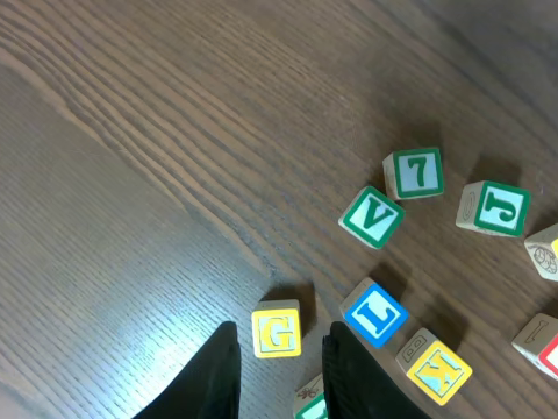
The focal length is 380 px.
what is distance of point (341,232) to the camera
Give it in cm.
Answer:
27.1
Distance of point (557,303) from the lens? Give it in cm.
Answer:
25.9
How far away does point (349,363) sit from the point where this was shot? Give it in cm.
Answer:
7.1
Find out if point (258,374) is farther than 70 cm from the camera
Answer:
No
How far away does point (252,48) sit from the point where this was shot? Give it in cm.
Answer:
28.1
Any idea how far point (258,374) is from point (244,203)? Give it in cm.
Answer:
12.4
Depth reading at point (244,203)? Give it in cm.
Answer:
27.6
